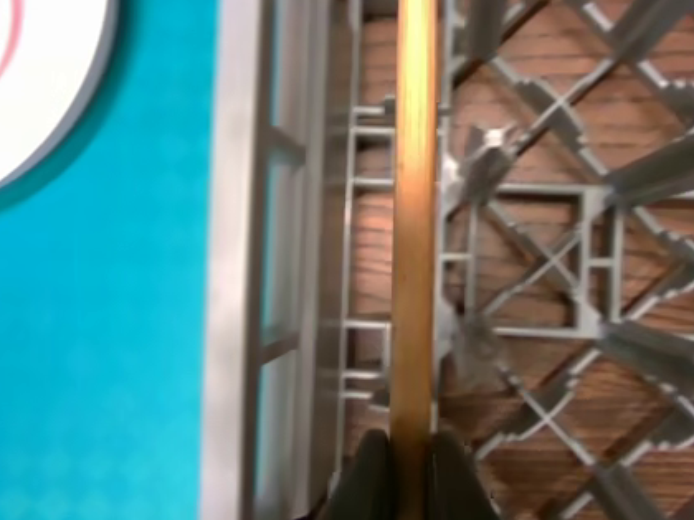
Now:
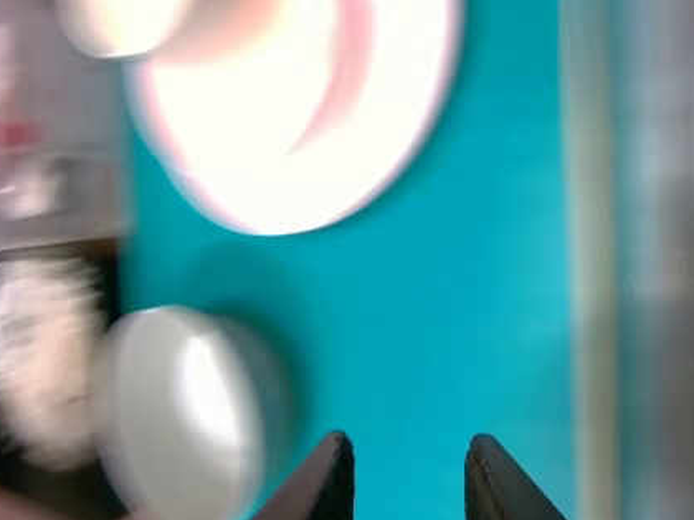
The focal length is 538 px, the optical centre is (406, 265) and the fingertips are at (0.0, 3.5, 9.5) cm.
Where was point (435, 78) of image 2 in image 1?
[90, 66]
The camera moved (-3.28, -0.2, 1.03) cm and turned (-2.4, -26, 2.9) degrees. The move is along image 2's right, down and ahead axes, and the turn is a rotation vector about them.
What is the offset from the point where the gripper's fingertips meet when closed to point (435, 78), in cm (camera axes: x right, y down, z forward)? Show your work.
Match in image 1: (90, 66)
Lens distortion: small
With the camera's turn undone = (90, 66) rotated by (2.4, 26, -2.9) degrees = (354, 78)
Disparity in x = 354 - 435 = -81 px
Pixels from centre = 354 - 406 = -52 px
Depth = (focal length * move right - pixels from centre * move ahead) / disparity = (538 * (-3.28) - (-52) * 1.03) / (-81) = (-1764.64 - (-53.56)) / (-81) = -1711.08 / (-81) = 21.1 cm
Right of the camera = (x - centre x) * depth / focal length = (435 - 406) * 21.1 / 538 = 1.1 cm
Down from the camera = (y - centre y) * depth / focal length = (78 - 265) * 21.1 / 538 = -7.3 cm
Offset = (right, down, depth) - fingertips = (1.1, -7.3, 21.1) - (0.0, 3.5, 9.5) = (1.1, -10.8, 11.6) cm
Is that point where the fingertips would close? no
